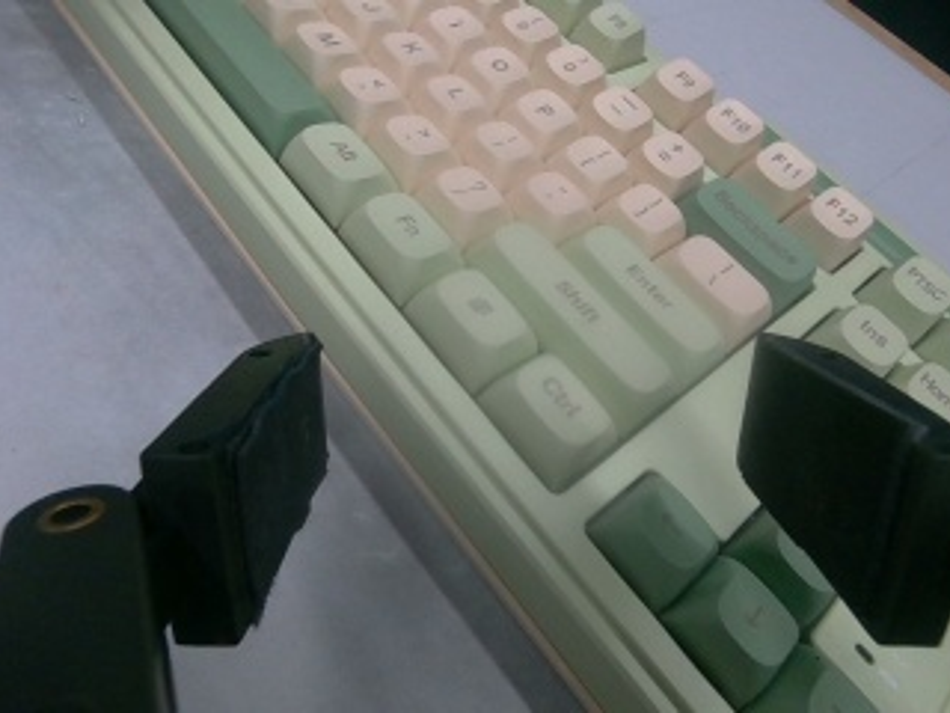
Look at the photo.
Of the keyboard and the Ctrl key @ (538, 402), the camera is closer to the Ctrl key.
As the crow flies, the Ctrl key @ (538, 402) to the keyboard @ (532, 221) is 1.9 inches.
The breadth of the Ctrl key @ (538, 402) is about 0.9 inches.
